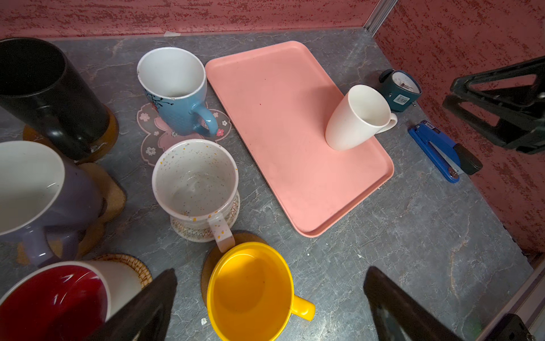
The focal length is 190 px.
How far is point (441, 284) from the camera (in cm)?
34.6
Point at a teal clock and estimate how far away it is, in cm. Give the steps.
Position in the image: (401, 89)
Edge pixels: (385, 70), (410, 105)
Span in pixels = √((410 - 385)² + (105 - 70)²) = 43 px
Real span ≈ 10.2 cm
Distance = focal length · real span / span in pixels = 190 · 10.2 / 43 = 45.1 cm
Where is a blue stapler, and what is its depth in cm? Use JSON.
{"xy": [442, 151], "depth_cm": 43.9}
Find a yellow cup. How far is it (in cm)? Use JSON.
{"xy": [247, 292], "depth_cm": 25.9}
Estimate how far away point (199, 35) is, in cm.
43.1
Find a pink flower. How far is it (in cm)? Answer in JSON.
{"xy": [153, 138], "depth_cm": 31.7}
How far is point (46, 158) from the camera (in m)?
0.21
